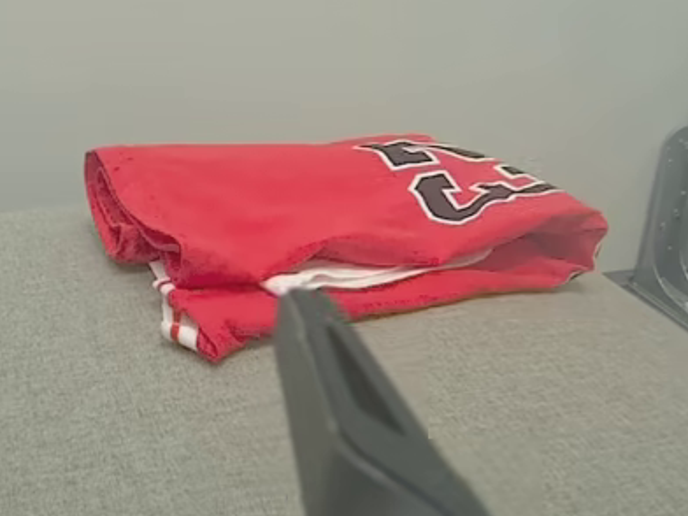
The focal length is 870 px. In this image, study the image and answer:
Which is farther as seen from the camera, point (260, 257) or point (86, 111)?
point (86, 111)

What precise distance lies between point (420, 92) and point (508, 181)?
0.40 m

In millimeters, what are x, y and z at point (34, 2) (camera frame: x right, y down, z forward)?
(-243, -207, 658)

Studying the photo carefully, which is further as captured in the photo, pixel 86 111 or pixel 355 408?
pixel 86 111

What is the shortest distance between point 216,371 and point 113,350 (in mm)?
43

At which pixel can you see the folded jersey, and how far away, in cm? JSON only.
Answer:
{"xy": [339, 215], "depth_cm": 40.8}

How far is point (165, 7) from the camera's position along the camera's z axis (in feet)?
2.31

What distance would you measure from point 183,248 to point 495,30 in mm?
558

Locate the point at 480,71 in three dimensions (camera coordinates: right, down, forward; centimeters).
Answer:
(11.7, -17.1, 84.8)

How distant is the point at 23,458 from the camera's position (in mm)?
273

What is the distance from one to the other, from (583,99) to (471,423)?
2.103 ft

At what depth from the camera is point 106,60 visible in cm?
70.3

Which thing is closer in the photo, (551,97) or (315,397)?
(315,397)

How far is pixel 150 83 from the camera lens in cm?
72.8

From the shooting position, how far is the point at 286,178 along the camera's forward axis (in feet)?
1.43

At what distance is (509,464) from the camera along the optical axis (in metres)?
0.31

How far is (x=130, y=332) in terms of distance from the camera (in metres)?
0.35

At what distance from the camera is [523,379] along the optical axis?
353 mm
